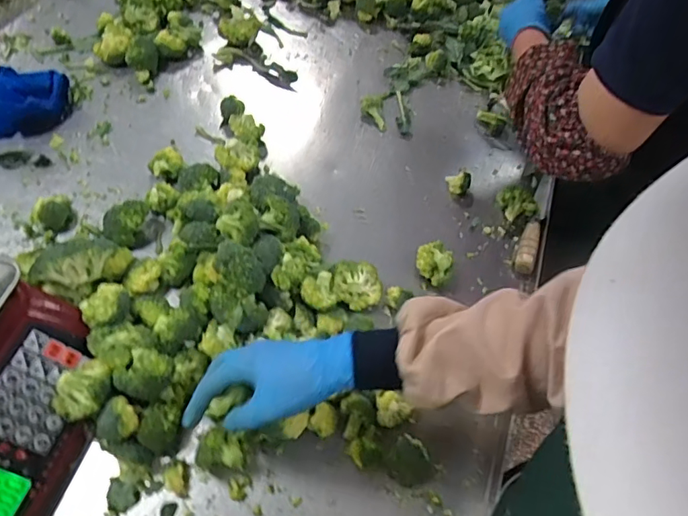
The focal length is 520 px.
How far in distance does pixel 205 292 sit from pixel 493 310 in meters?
0.364

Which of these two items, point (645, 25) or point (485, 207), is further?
point (485, 207)

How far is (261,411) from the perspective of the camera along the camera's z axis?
0.463 m

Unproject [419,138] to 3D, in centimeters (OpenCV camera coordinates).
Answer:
(12.4, -19.8, 85.7)

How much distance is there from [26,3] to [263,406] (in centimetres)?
95.3

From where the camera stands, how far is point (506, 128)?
0.859m

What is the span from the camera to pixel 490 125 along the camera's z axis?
866mm

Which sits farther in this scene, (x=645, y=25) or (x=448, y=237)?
(x=448, y=237)

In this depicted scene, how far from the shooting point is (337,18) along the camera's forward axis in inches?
39.87

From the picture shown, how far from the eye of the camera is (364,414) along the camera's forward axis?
58.1 cm

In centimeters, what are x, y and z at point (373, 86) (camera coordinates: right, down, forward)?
(5.1, -30.0, 90.6)

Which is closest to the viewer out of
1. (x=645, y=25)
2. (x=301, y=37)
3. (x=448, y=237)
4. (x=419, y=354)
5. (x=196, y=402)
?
(x=419, y=354)

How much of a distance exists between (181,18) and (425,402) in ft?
2.678

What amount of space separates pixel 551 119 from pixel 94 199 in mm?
630

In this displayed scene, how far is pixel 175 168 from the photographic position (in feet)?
2.521

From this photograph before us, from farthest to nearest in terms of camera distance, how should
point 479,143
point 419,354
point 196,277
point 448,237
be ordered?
point 479,143, point 448,237, point 196,277, point 419,354

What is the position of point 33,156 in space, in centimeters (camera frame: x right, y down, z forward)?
(-47.0, -15.4, 78.1)

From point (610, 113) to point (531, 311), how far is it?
0.880 feet

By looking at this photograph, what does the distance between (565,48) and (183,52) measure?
622mm

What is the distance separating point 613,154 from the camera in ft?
1.925

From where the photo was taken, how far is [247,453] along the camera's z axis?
575 millimetres

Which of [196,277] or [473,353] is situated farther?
[196,277]

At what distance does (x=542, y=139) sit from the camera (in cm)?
63.0
